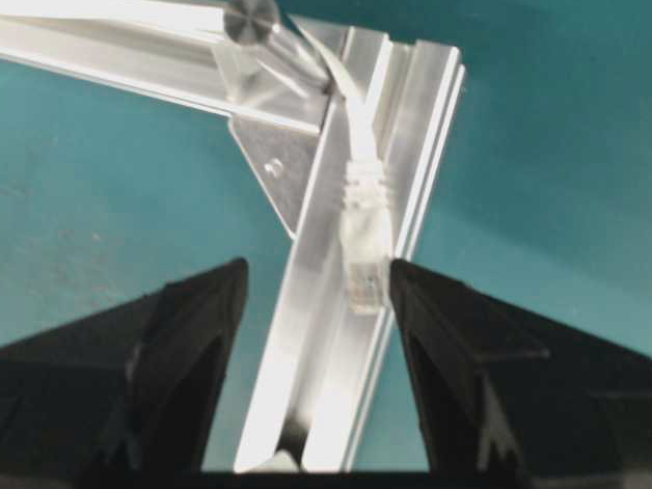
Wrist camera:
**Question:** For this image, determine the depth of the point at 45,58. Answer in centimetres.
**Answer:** around 20.7 centimetres

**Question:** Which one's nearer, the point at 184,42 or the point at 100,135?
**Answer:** the point at 184,42

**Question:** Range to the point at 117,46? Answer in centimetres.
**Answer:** around 20.2 centimetres

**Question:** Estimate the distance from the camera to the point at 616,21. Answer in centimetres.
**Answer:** around 18.8 centimetres

